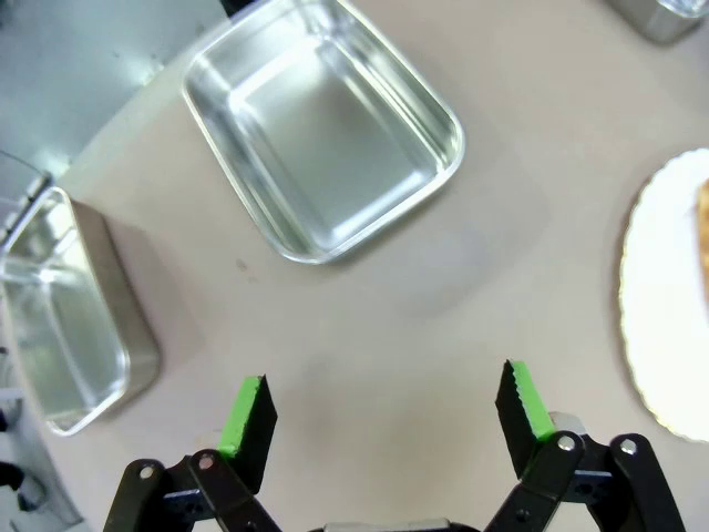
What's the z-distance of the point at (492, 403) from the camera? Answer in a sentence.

That's 24.2 centimetres.

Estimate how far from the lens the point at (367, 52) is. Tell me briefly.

25.7 centimetres, roughly.

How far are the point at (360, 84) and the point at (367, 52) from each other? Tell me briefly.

About 2.5 centimetres.

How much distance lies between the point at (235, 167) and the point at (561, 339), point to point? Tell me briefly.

Looks like 23.7 centimetres.

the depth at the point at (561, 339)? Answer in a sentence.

It's roughly 23.7 centimetres from the lens.

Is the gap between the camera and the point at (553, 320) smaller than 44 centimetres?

Yes

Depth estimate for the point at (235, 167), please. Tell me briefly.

23.9 centimetres or so.

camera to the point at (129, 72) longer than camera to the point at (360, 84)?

Yes

